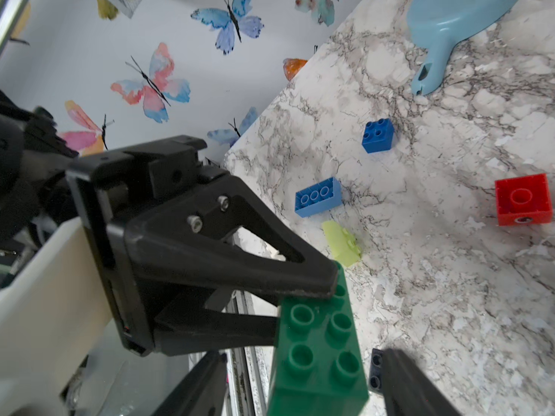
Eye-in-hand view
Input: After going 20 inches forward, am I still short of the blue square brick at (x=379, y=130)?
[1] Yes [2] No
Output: [2] No
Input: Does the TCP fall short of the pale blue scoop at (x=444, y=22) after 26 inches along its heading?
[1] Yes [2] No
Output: [2] No
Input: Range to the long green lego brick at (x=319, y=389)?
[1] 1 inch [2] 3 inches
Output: [2] 3 inches
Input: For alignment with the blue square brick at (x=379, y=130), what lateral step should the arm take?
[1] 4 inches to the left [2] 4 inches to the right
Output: [2] 4 inches to the right
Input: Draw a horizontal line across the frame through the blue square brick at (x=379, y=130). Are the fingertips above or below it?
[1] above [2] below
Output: [2] below
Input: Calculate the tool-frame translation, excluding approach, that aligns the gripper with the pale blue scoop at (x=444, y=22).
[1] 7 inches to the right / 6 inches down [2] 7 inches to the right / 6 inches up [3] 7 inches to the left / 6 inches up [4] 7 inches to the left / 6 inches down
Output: [2] 7 inches to the right / 6 inches up
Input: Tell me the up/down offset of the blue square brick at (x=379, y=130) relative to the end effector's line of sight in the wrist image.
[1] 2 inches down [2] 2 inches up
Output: [2] 2 inches up
